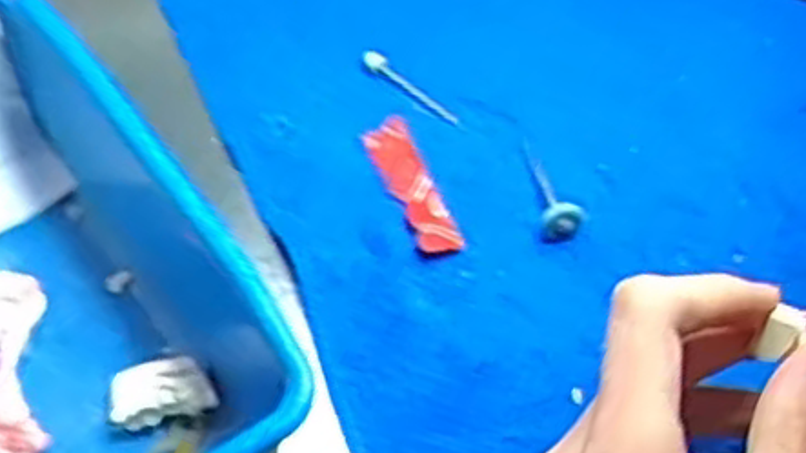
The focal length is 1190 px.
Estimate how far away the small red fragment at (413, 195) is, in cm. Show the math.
Opposite edges: (379, 125), (445, 256)
True size ≈ 5.1 cm
Apparent size = √((445 − 379)² + (256 − 125)²) = 147 px
Depth = focal length × true size / apparent size = 1190 × 5.1 / 147 = 41.3 cm
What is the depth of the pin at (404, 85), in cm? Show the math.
Opposite edges: (362, 56), (458, 118)
True size ≈ 4.2 cm
Apparent size = √((458 − 362)² + (118 − 56)²) = 114 px
Depth = focal length × true size / apparent size = 1190 × 4.2 / 114 = 43.8 cm
